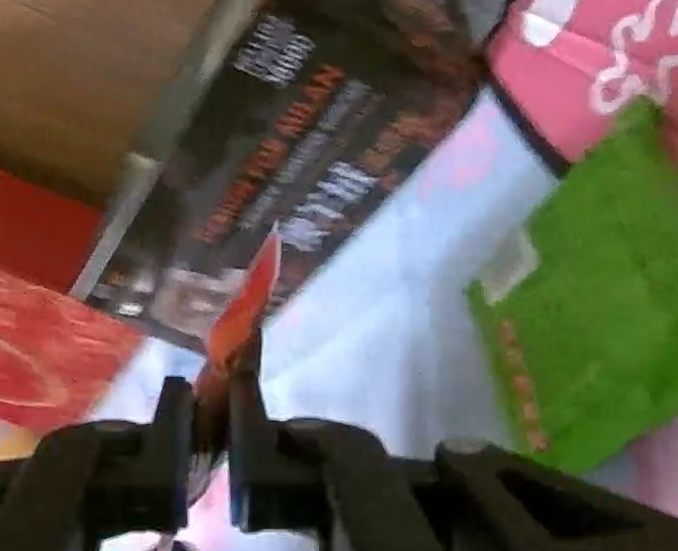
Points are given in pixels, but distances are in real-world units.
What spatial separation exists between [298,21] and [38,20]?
0.996ft

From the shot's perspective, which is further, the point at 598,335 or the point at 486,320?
the point at 486,320

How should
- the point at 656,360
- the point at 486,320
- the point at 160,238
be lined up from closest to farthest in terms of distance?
the point at 656,360 → the point at 486,320 → the point at 160,238

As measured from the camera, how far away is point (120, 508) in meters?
0.086

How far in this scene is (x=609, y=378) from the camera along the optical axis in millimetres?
130

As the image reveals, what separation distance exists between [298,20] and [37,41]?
0.314 meters

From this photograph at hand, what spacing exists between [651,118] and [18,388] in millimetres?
547

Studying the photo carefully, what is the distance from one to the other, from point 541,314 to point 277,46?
0.129m

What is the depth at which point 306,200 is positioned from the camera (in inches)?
10.94

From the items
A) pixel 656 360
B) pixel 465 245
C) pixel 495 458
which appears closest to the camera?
pixel 495 458

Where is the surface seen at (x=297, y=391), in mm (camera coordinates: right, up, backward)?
(-15, -44, -277)

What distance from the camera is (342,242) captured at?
29.4cm

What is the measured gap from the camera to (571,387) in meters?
0.137

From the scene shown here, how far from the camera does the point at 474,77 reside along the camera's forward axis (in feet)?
0.811

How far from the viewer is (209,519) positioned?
0.300m

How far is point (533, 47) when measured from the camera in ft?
0.735

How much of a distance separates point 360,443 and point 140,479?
29 millimetres

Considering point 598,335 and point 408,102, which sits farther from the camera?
point 408,102

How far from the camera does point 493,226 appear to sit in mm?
211

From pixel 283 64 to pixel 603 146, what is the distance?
0.118 metres

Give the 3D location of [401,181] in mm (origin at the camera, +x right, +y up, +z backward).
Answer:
(24, 34, -270)

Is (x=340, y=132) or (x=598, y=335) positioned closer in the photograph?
(x=598, y=335)

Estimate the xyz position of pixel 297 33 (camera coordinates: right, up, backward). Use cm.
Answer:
(-1.2, 7.7, -22.6)
